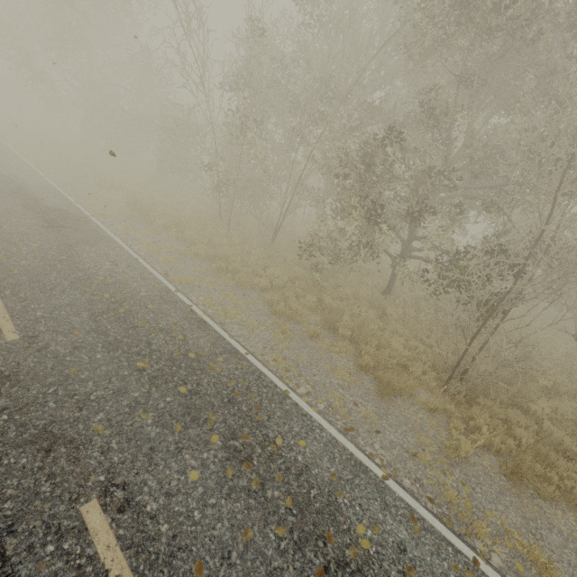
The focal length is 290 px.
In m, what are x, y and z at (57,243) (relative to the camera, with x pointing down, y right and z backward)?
(-1.34, -6.93, -8.65)

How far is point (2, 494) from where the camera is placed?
3305 mm

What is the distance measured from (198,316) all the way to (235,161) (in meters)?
9.90

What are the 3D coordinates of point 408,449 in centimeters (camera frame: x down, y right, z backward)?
(327, 245, -586)

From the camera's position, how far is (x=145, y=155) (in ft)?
91.9

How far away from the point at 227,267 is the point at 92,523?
874 centimetres

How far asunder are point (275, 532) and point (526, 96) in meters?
12.4

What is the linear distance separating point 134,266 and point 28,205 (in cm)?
551

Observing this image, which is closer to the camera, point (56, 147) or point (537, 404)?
point (537, 404)

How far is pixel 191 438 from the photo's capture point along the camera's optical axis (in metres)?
4.53

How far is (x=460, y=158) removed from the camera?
1093 cm

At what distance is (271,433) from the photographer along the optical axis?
16.6 ft

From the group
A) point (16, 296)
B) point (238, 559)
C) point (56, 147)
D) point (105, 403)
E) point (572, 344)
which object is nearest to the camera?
point (238, 559)

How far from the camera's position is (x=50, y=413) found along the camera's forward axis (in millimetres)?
4234

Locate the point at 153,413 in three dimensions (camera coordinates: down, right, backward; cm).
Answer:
(204, -220, -471)

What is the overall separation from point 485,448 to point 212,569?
6.30 metres

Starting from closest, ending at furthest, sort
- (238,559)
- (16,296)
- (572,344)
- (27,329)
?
(238,559), (27,329), (16,296), (572,344)

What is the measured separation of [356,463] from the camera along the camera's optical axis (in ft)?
16.6

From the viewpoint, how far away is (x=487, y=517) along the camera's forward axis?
5.08m

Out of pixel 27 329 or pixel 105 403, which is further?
pixel 27 329

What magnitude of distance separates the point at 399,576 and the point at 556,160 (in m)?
10.3

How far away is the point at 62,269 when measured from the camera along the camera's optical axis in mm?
7562

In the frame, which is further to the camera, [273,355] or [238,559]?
[273,355]
